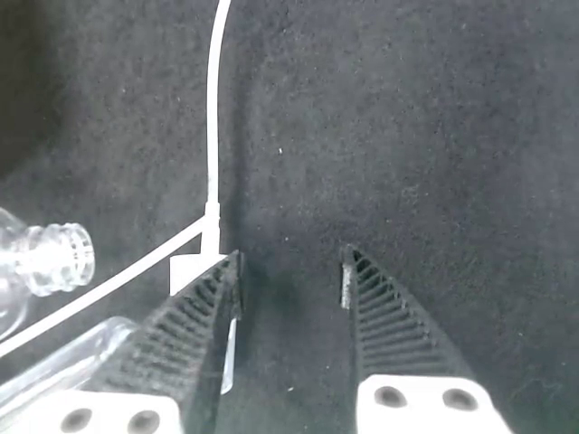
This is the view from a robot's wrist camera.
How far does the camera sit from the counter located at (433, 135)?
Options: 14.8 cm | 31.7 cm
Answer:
14.8 cm
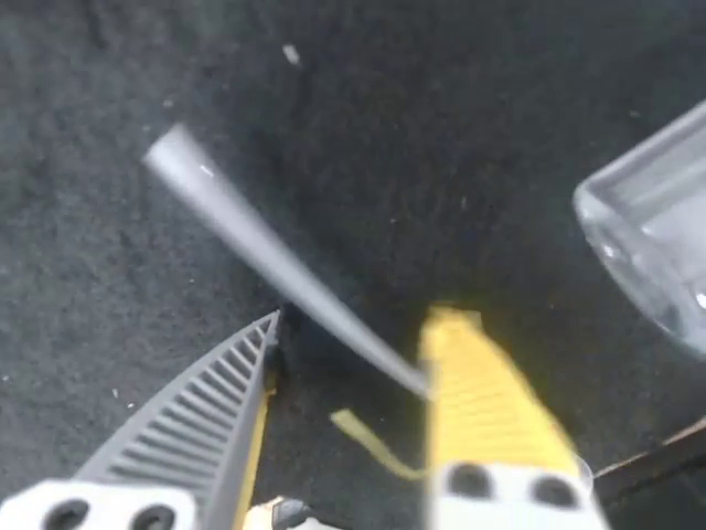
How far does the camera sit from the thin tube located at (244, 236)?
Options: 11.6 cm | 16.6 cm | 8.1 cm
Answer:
11.6 cm
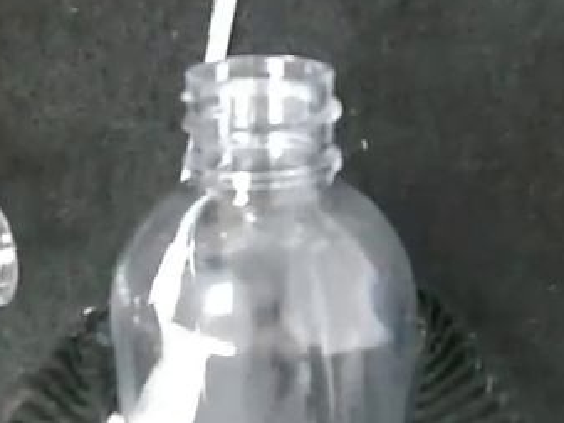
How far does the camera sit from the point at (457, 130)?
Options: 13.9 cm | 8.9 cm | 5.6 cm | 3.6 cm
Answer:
13.9 cm
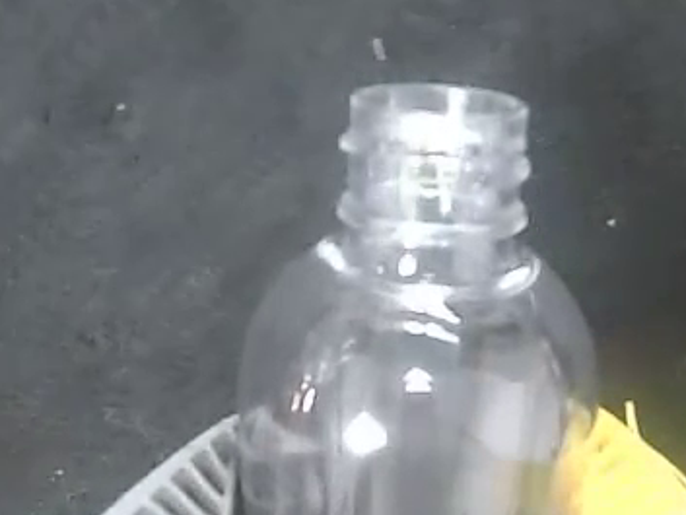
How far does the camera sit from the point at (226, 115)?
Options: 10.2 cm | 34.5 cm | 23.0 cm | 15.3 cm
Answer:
15.3 cm
